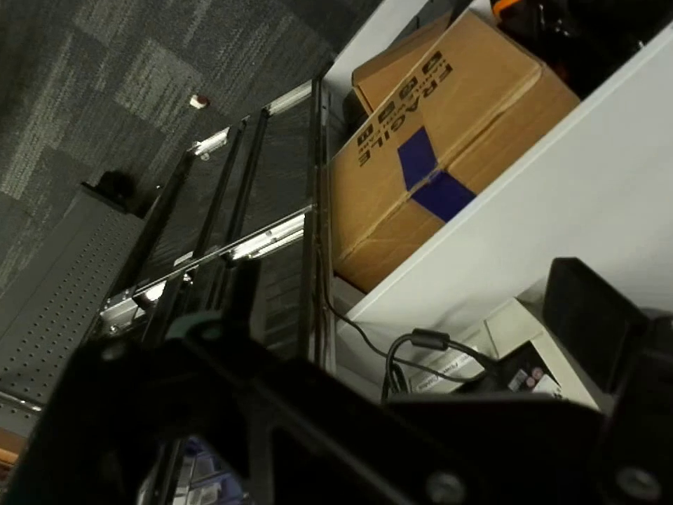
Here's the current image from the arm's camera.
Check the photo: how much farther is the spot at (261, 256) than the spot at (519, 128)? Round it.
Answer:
Just about 21 centimeters.
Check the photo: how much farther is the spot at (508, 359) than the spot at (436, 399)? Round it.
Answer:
Just about 38 centimeters.
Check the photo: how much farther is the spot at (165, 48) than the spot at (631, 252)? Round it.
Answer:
Just about 93 centimeters.
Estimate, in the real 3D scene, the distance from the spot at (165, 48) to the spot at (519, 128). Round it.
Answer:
Close to 120 centimeters.
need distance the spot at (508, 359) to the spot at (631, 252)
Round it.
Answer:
Straight line: 17 centimeters.
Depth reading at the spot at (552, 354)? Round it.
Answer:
I'd say 45 centimeters.
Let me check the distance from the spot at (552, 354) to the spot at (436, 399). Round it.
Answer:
I'd say 39 centimeters.
